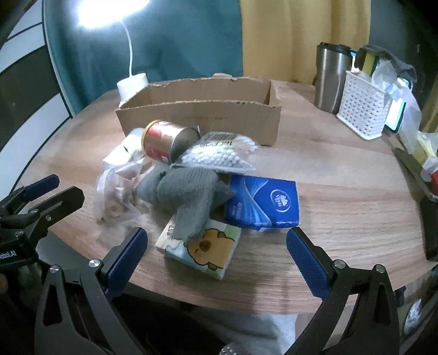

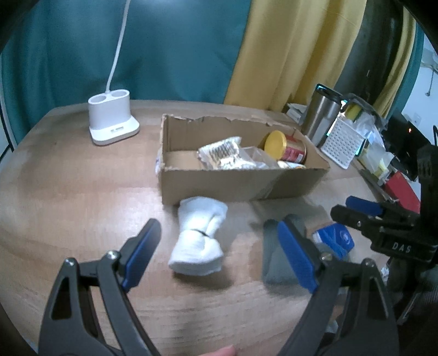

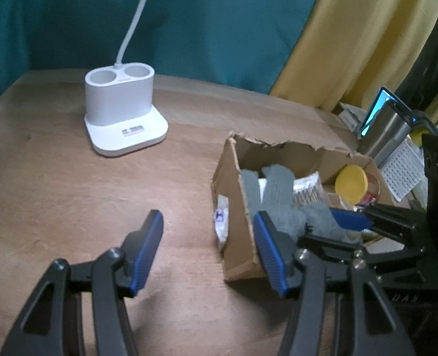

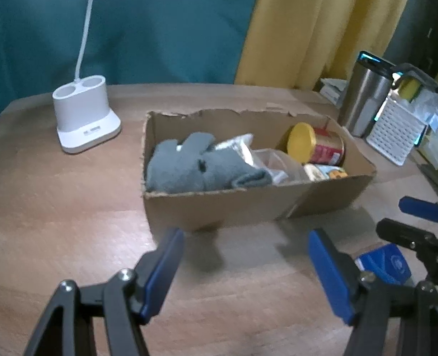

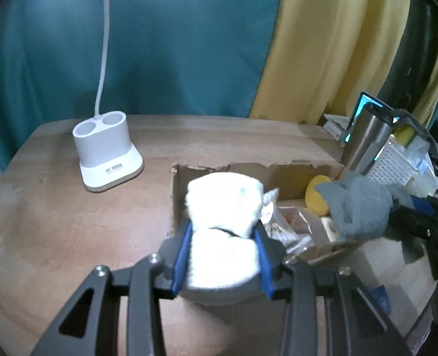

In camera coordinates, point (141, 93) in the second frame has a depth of 40.6 centimetres.
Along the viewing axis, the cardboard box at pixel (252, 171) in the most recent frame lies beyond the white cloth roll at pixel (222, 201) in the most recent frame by 10.2 centimetres.
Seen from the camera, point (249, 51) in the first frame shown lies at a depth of 39.6 centimetres.
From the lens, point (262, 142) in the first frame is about 22.9 centimetres away.
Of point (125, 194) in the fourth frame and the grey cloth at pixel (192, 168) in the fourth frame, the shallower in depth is the grey cloth at pixel (192, 168) in the fourth frame.
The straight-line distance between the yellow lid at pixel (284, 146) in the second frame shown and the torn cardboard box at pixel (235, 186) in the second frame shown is 12.7 centimetres.
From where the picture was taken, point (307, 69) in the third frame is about 37.1 centimetres away.
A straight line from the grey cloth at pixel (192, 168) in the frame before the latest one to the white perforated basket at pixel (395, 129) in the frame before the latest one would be 39.4 centimetres long.
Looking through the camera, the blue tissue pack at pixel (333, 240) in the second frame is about 18.9 centimetres away.
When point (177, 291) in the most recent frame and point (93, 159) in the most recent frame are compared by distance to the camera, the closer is point (177, 291) in the most recent frame.
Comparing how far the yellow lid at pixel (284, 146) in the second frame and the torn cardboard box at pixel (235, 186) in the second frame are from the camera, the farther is the yellow lid.
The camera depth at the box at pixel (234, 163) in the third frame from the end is 15.6 centimetres.
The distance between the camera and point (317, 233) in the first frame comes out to 14.3 centimetres.
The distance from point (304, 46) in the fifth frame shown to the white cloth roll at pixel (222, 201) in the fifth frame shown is 40.0 centimetres.
